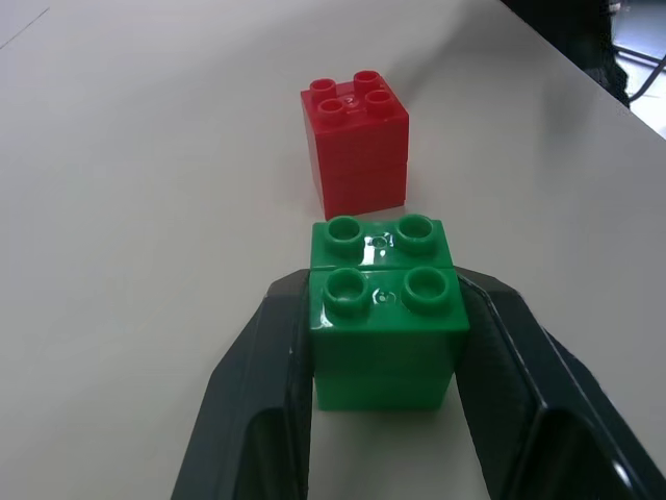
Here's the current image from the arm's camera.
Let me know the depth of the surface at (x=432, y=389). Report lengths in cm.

Approx. 9.1 centimeters

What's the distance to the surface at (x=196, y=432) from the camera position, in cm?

Approx. 5.8 centimeters

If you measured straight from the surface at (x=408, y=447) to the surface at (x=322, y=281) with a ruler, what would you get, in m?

Approx. 0.040 meters

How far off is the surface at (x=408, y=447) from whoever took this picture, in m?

Approx. 0.087 meters

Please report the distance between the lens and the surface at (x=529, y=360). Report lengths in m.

Approx. 0.062 meters

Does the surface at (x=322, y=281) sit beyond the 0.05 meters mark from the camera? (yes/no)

Yes

